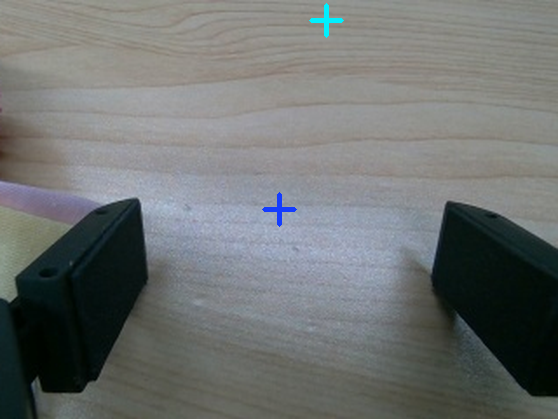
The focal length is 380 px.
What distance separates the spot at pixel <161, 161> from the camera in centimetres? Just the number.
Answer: 11.5
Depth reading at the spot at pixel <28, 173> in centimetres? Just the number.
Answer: 11.0
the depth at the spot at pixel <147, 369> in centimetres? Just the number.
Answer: 8.8
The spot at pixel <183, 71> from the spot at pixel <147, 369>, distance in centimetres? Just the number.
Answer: 9.8
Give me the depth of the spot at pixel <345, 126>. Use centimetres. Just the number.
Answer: 12.4
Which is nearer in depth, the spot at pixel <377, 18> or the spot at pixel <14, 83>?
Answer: spot at pixel <14, 83>
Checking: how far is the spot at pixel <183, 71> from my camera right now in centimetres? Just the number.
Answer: 13.3
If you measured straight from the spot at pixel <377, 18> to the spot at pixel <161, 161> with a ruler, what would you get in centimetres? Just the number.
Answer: 10.3
